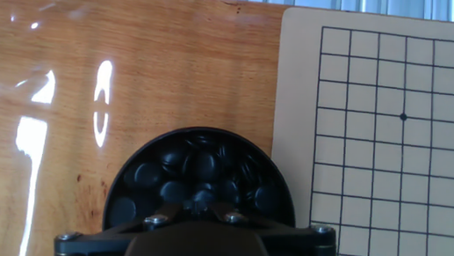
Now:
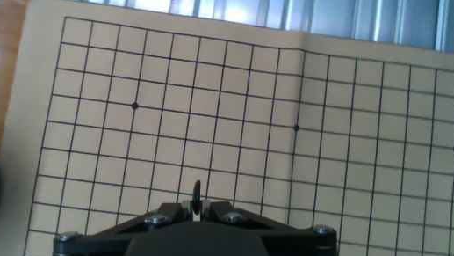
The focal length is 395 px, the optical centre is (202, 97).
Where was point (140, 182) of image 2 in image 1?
[417, 198]
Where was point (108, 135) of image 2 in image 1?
[380, 148]
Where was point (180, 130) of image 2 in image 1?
[453, 141]
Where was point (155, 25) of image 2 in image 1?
[414, 32]
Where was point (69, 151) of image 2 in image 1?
[343, 166]
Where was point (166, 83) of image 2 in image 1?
[432, 92]
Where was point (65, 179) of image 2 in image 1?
[342, 195]
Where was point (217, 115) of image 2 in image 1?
out of view
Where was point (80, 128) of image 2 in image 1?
[351, 142]
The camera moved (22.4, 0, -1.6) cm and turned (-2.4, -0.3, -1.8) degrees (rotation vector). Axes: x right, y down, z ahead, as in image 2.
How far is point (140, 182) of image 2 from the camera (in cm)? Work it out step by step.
In image 1: (417, 198)
Lens distortion: small
With the camera's turn undone = (417, 198) rotated by (2.4, 0.3, 1.8) degrees = (414, 187)
Shift in x = 414 - 140 = 274 px
Pixels from centre = 414 - 202 = 212 px
Depth = (focal length * move right - pixels from centre * move ahead) / shift = (395 * 22.4 - 212 * (-1.6)) / 274 = (8848 - (-339.2)) / 274 = 9187.2 / 274 = 33.5 cm
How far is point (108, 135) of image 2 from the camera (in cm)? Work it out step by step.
In image 1: (380, 148)
Lens distortion: small
With the camera's turn undone = (380, 148) rotated by (2.4, 0.3, 1.8) degrees = (380, 137)
Shift in x = 380 - 108 = 272 px
Pixels from centre = 380 - 202 = 178 px
Depth = (focal length * move right - pixels from centre * move ahead) / shift = (395 * 22.4 - 178 * (-1.6)) / 272 = (8848 - (-284.8)) / 272 = 9132.8 / 272 = 33.6 cm
